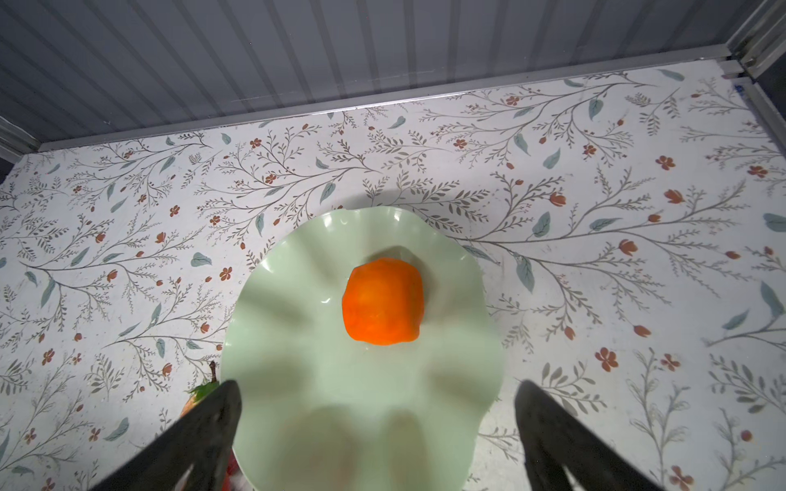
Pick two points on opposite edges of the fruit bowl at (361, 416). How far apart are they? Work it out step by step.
Real span ≈ 22.2 cm
Endpoints: (224, 348), (501, 348)
Span in the image = 501 - 224 = 277 px
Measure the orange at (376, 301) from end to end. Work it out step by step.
Real span ≈ 6.9 cm
Endpoints: (342, 301), (424, 301)
Span in the image = 424 - 342 = 82 px
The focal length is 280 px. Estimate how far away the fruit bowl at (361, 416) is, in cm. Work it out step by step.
Depth = focal length · real span / span in the image = 280 · 22.2 / 277 = 22.4 cm
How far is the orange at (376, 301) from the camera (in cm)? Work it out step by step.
Depth = focal length · real span / span in the image = 280 · 6.9 / 82 = 23.6 cm
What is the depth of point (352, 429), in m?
0.238
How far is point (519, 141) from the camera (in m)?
0.336
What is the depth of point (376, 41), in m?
0.375
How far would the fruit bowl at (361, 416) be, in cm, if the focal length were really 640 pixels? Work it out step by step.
Depth = focal length · real span / span in the image = 640 · 22.2 / 277 = 51.3 cm
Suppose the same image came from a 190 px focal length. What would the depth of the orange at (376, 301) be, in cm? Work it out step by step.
Depth = focal length · real span / span in the image = 190 · 6.9 / 82 = 16.0 cm
